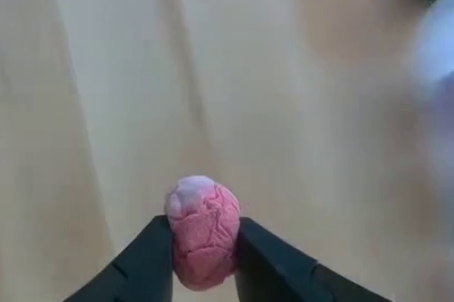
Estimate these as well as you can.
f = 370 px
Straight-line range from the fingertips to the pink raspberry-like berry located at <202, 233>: 12 millimeters.
